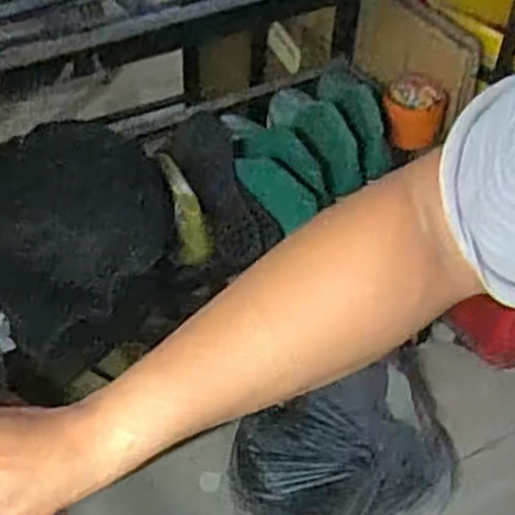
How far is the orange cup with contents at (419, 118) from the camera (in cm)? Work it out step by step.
Edge pixels: (414, 74), (414, 152)
True span ≈ 10.6 cm
Span in pixels = 152 - 74 = 78 px
Focal length ≈ 780 px
Distance from the camera = focal length × true span / span in pixels = 780 × 10.6 / 78 = 106.0 cm
